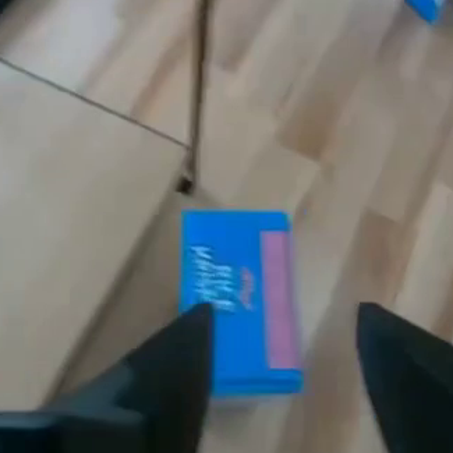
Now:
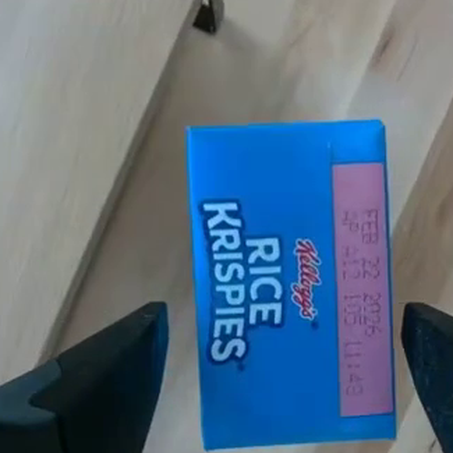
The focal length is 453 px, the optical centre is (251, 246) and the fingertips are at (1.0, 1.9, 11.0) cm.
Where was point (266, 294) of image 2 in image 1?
[224, 295]
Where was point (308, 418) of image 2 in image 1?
[250, 369]
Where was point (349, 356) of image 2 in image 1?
[274, 332]
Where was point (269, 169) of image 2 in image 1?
[228, 232]
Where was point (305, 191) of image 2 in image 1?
[247, 243]
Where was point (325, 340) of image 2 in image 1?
[259, 323]
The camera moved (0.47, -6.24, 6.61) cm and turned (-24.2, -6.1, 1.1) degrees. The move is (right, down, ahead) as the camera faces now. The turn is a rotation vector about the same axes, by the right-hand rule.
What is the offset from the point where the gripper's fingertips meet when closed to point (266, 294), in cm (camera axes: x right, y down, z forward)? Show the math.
Same point in image 1: (224, 295)
Lens distortion: small
Without the rotation = (224, 295) rotated by (24.2, 6.1, -1.1) degrees = (272, 98)
Shift in y = 98 - 294 = -196 px
Pixels from centre = 98 - 246 = -148 px
Depth = (focal length × move down - pixels from centre × move ahead) / shift = (453 × (-6.24) - (-148) × 6.61) / (-196) = (-2826.72 - (-978.28)) / (-196) = -1848.44 / (-196) = 9.4 cm
Right of the camera = (x - centre x) × depth / focal length = (266 - 251) × 9.4 / 453 = 0.3 cm
Down from the camera = (y - centre y) × depth / focal length = (294 - 246) × 9.4 / 453 = 1.0 cm
Offset = (right, down, depth) - fingertips = (0.3, 1.0, 9.4) - (1.0, 1.9, 11.0) = (-0.7, -0.9, -1.6) cm
Would the fingertips close on that exact spot? maybe
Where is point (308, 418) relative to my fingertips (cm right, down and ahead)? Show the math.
Same point in image 1: (250, 369)
Lens distortion: small
Without the rotation = (250, 369) rotated by (24.2, 6.1, -1.1) degrees = (299, 174)
Shift in y = 174 - 418 = -244 px
Pixels from centre = 174 - 246 = -72 px
Depth = (focal length × move down - pixels from centre × move ahead) / shift = (453 × (-6.24) - (-72) × 6.61) / (-244) = (-2826.72 - (-475.92)) / (-244) = -2350.8 / (-244) = 9.6 cm
Right of the camera = (x - centre x) × depth / focal length = (308 - 251) × 9.6 / 453 = 1.2 cm
Down from the camera = (y - centre y) × depth / focal length = (418 - 246) × 9.6 / 453 = 3.6 cm
Offset = (right, down, depth) - fingertips = (1.2, 3.6, 9.6) - (1.0, 1.9, 11.0) = (0.2, 1.7, -1.4) cm
Would the fingertips close on that exact spot? maybe
